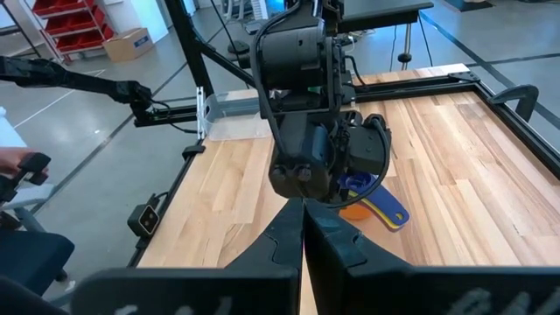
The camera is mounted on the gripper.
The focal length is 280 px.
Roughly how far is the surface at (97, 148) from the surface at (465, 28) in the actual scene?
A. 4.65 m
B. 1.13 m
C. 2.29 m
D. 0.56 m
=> A
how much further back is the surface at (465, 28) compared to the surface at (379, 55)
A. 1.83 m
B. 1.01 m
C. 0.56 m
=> C
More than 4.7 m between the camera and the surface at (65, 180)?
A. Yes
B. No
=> B
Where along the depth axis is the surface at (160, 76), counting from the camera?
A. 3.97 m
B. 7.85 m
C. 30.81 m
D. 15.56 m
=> A
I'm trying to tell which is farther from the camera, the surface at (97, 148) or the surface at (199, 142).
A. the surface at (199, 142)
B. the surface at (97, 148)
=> B
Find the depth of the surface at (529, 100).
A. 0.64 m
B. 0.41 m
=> A
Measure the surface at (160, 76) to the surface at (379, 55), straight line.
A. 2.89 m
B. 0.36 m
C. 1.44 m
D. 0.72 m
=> A
